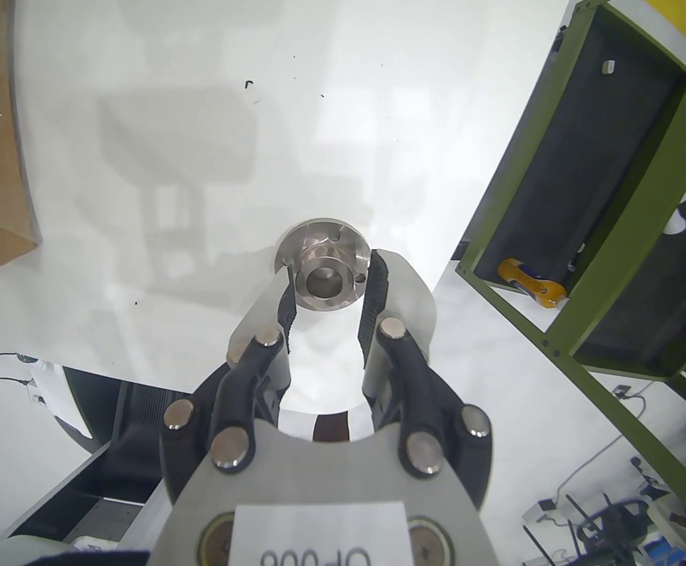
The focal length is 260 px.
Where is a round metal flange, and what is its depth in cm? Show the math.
Pixel: (327, 254)
Edges: (314, 309), (328, 218)
Size in the image = sqrt((328 - 314)^2 + (309 - 218)^2) = 92 px
Real size ≈ 4.9 cm
Depth = focal length * real size / size in the image = 260 * 4.9 / 92 = 13.8 cm
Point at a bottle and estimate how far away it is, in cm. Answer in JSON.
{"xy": [549, 293], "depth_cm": 58.2}
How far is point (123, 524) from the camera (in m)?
0.519
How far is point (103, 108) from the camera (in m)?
0.112
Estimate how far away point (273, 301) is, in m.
0.106
